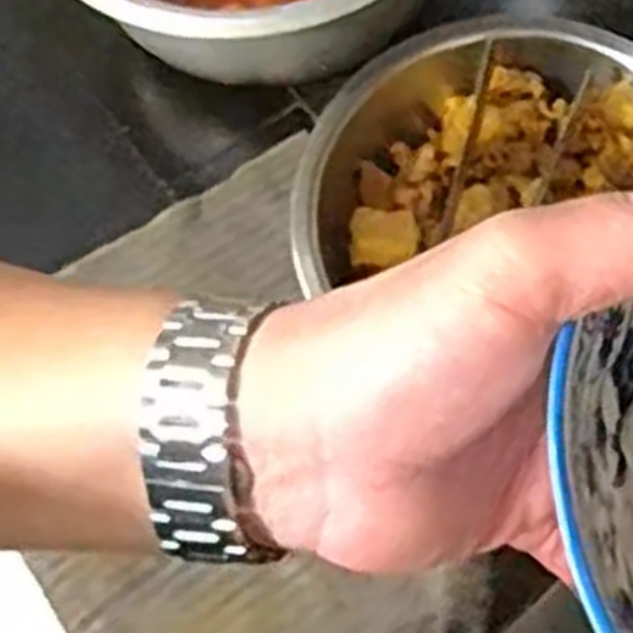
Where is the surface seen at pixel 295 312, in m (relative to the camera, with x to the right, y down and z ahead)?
(-0.004, -0.001, 0.247)

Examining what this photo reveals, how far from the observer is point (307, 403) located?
0.235m

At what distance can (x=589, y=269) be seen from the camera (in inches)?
8.62

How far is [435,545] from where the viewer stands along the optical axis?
26.0 centimetres

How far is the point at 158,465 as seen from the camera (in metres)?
0.247

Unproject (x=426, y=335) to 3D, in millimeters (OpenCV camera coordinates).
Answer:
(22, 4, 222)

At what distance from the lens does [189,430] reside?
24.4cm

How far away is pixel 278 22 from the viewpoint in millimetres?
596

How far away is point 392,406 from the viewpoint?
0.747 ft

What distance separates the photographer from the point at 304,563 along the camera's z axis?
60.5 centimetres

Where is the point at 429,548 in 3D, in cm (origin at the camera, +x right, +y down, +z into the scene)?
(2.7, 5.3, 26.0)

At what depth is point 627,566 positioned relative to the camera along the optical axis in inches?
9.96
